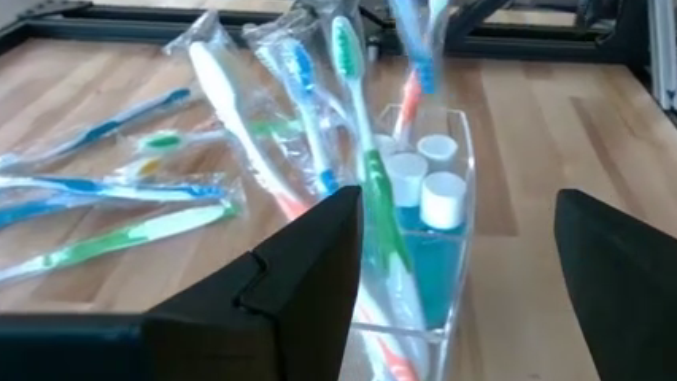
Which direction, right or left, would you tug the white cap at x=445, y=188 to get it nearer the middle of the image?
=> left
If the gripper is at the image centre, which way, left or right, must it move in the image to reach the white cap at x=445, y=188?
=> right
